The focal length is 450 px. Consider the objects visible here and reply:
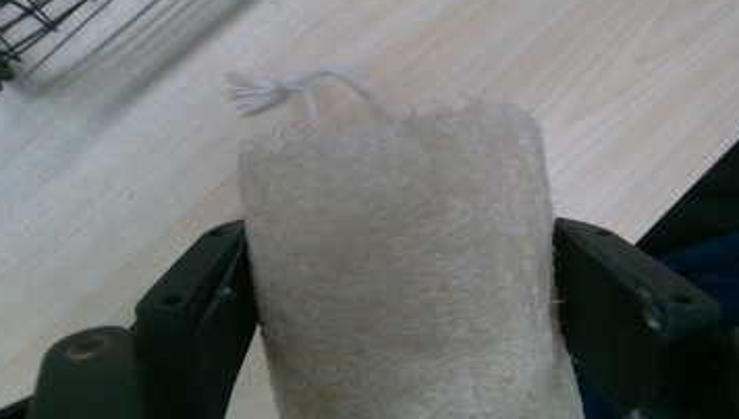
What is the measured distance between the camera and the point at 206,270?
7.6 cm

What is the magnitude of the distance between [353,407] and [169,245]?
100 millimetres

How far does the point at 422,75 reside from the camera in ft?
0.556

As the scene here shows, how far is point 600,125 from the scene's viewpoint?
19.9cm

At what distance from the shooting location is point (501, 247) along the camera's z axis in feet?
0.250

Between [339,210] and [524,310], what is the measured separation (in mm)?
37

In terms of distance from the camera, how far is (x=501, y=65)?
17.9 cm

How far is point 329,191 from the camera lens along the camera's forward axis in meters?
0.074

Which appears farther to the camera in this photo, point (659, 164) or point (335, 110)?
point (659, 164)

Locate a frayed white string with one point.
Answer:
(266, 88)

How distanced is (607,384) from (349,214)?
2.13 inches

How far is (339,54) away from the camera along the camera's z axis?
0.158 metres

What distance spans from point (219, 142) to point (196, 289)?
0.298 feet

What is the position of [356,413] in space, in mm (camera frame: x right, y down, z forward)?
(-2, 36, 78)

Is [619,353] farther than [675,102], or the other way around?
[675,102]

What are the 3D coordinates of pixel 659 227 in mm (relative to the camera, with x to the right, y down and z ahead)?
(183, 11, 286)

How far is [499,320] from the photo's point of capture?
0.251ft

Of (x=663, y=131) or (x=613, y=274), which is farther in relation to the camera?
(x=663, y=131)
